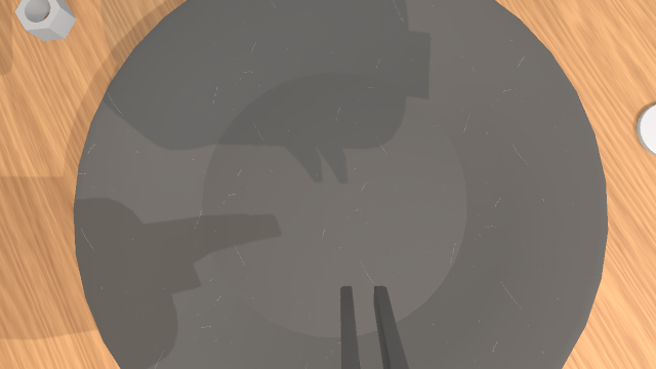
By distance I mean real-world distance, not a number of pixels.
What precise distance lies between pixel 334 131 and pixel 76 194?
0.107 meters

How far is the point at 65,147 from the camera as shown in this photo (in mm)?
170

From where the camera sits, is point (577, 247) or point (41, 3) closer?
point (577, 247)

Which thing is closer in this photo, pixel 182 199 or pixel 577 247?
pixel 577 247

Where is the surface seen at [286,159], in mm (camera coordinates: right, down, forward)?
(-18, -11, 159)

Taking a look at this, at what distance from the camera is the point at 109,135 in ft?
0.481

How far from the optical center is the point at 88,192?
0.469 feet

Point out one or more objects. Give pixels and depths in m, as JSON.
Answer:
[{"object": "nut", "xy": [51, 25], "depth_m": 0.167}, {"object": "plate", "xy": [339, 188], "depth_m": 0.157}]

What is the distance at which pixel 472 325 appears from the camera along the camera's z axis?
0.140 m

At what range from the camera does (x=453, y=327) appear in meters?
0.143

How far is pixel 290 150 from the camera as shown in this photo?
16.0 cm

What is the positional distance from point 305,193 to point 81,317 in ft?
0.376

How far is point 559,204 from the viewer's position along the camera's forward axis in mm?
137

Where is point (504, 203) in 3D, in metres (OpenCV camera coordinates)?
(0.072, 0.008, 0.147)

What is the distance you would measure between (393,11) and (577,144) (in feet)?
0.293

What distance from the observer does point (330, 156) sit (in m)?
0.158

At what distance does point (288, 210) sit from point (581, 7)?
161 mm
